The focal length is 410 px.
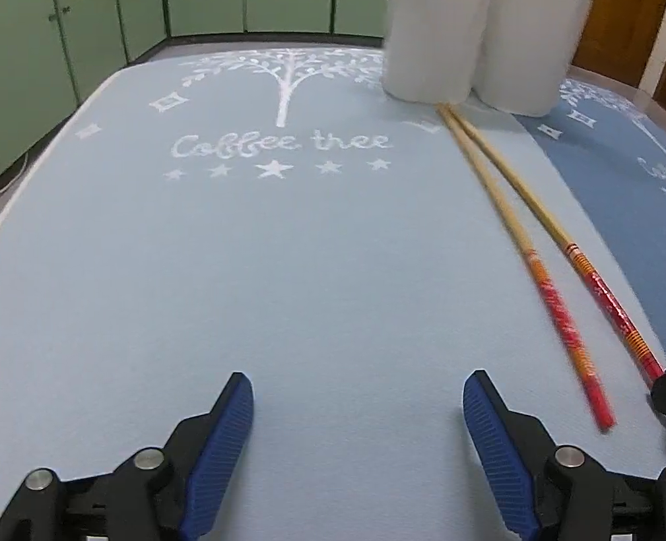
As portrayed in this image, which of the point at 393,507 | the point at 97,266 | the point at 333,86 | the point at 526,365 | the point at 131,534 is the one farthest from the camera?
the point at 333,86

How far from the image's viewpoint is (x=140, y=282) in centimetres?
15.7

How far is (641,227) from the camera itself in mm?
194

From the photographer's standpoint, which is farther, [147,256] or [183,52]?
[183,52]

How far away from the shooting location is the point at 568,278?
165 mm

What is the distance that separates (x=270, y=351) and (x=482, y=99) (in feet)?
0.843

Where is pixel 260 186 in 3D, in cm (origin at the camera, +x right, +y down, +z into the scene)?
(-3.7, -4.2, 19.9)

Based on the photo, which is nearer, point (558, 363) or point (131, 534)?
point (131, 534)

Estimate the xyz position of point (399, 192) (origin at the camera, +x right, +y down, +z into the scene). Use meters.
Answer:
(0.033, -0.039, 0.199)

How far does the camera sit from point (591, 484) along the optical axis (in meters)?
0.060

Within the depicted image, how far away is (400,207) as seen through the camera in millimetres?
191

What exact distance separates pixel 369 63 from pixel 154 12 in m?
2.028

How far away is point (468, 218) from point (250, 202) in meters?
0.106

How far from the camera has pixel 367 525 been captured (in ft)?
0.328

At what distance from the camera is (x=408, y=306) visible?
0.153m

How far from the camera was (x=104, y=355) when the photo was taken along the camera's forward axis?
0.436ft

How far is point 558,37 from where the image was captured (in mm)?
221

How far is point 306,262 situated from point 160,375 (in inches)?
2.90

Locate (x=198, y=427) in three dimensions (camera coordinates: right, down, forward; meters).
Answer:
(-0.033, 0.038, 0.089)

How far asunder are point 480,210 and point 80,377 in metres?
0.195

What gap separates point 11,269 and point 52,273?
1.24 inches

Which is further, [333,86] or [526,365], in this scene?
[333,86]

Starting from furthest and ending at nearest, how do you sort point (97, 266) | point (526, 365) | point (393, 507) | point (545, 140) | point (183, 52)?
1. point (183, 52)
2. point (545, 140)
3. point (97, 266)
4. point (526, 365)
5. point (393, 507)
